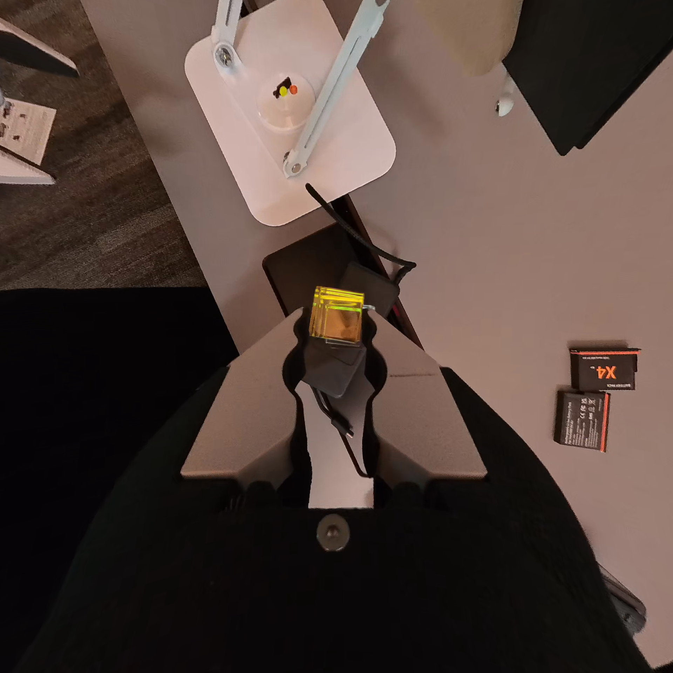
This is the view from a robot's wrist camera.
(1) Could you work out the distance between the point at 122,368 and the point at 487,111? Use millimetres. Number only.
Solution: 442
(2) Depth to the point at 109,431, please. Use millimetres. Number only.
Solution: 225
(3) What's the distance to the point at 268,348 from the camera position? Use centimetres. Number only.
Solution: 10.4
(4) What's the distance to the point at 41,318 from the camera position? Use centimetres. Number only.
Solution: 23.8
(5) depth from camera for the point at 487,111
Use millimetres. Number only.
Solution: 294
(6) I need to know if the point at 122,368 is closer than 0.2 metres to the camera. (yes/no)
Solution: No.
